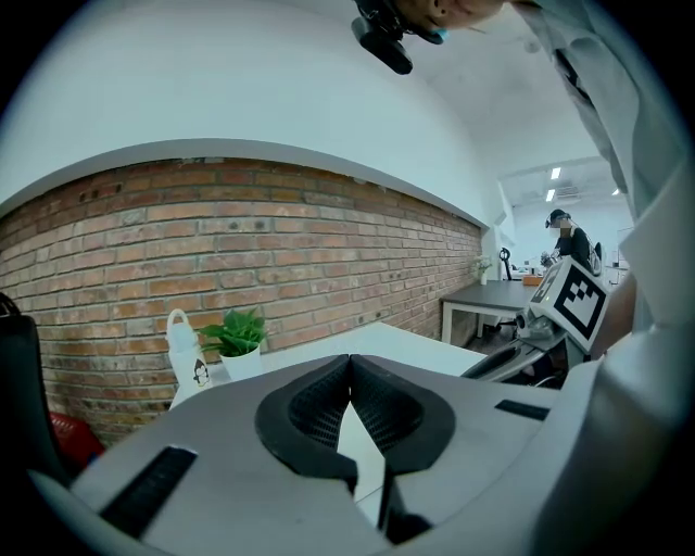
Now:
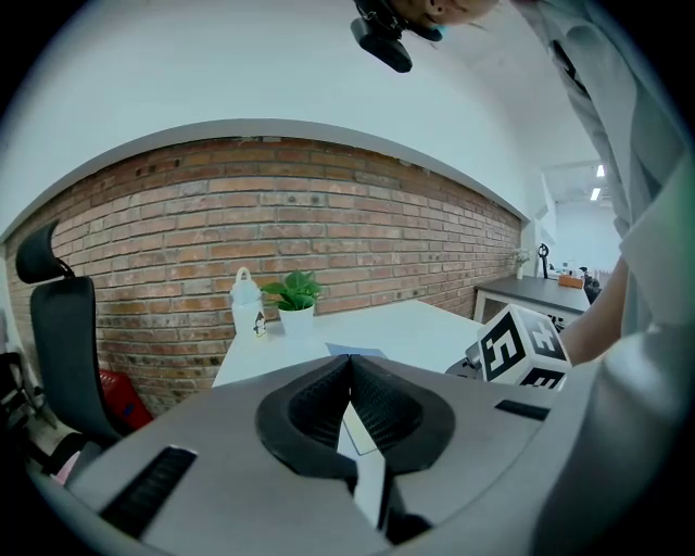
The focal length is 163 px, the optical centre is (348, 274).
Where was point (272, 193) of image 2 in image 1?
[211, 220]
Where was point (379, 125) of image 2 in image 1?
[328, 142]
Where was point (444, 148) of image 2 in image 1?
[399, 163]
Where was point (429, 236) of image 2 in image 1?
[388, 254]
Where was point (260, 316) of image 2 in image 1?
[199, 364]
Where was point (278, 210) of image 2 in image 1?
[218, 238]
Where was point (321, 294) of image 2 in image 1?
[272, 329]
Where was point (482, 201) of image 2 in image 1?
[441, 214]
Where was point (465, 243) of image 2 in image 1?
[426, 258]
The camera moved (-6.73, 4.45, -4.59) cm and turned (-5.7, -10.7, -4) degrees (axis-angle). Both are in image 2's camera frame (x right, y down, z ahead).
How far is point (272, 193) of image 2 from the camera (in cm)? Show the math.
In image 1: (211, 220)
Lens distortion: too large to triangulate
Depth by eye ≈ 52.9 cm
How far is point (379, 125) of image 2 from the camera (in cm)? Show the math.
In image 1: (328, 142)
Lens distortion: too large to triangulate
Depth by eye ≈ 49.7 cm
